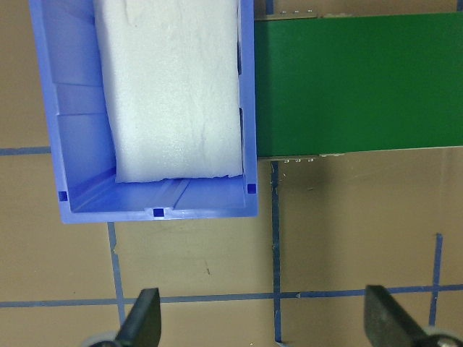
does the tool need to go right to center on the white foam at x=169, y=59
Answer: nope
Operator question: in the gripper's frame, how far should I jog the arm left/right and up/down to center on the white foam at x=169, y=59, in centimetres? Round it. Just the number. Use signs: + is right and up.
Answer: [-9, 17]
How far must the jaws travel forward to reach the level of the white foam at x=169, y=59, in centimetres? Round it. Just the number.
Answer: 27
